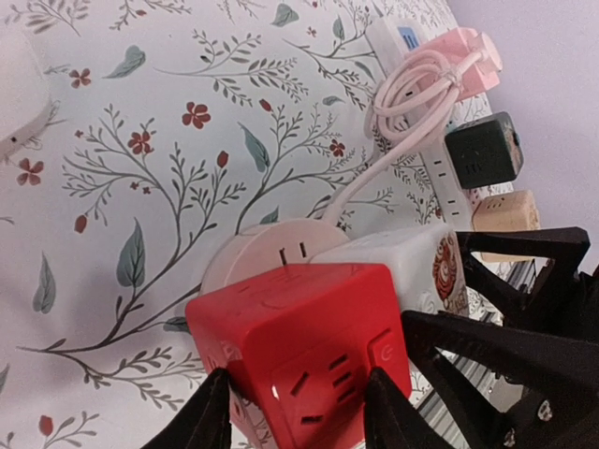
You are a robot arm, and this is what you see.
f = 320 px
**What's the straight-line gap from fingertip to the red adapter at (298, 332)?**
2.4 centimeters

